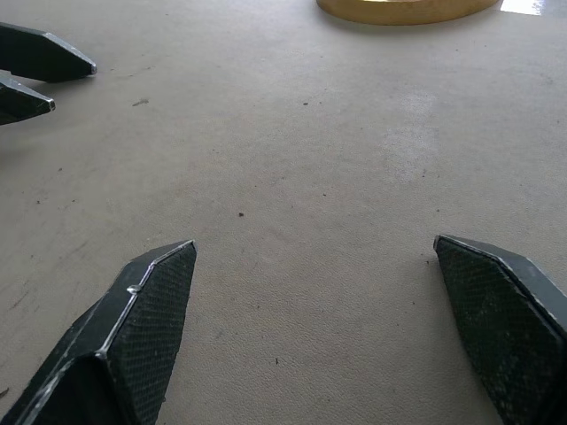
Say how far the point at 545,243 is from the point at 387,372. Report lengths in cm. Answer in JSON. Answer: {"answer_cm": 6.4}
The point at 360,99 farther than the point at 221,379 by in cm? Answer in JSON. Answer: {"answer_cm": 7.5}
Tell me the distance from the viewpoint to the point at 56,147. Report lengths in cm. Answer in JSON. Answer: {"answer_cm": 17.0}
Give me the range from the camera to the point at 387,372. Report lengths in cm. Answer in JSON. Answer: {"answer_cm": 8.7}
